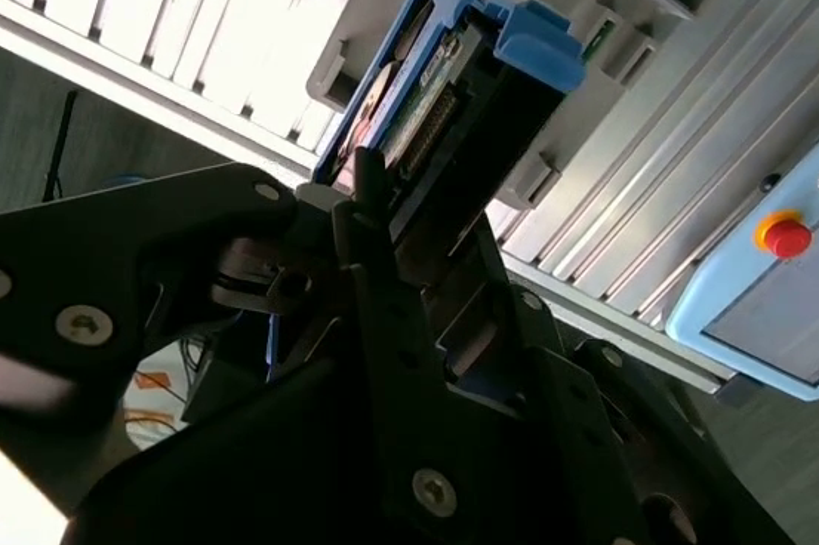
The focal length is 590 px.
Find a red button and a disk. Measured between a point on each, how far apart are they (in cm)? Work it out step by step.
Red button: pixel (787, 236), depth ≈ 43.7 cm
Disk: pixel (455, 95), depth ≈ 13.1 cm
Offset in the image plane ≈ 29.5 cm
Depth offset = 43.7 - 13.1 = 30.6 cm
Distance = √(offset in the image plane² + depth offset²) = √(29.5² + 30.6²) = 42.5 cm
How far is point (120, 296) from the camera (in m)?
0.076
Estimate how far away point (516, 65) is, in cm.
11.7
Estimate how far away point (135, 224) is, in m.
0.089
